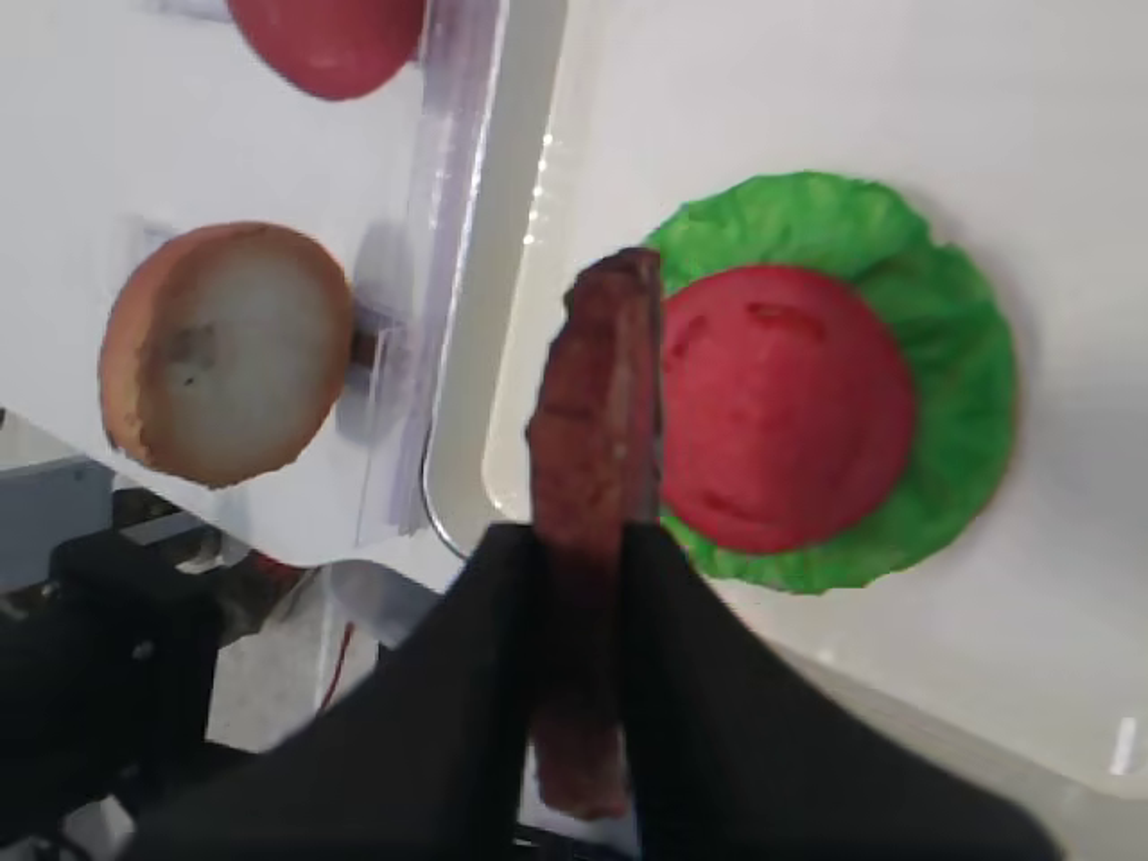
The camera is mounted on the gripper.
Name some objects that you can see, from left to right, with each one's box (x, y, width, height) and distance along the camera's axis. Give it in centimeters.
- bread bun: [99, 222, 254, 266], 29.2 cm
- clear plastic holder: [126, 0, 380, 545], 33.9 cm
- red tomato slice: [228, 0, 199, 100], 26.4 cm
- white tray: [425, 0, 723, 798], 23.3 cm
- green lettuce leaf: [646, 172, 371, 422], 22.6 cm
- red tomato slice: [662, 265, 255, 289], 23.9 cm

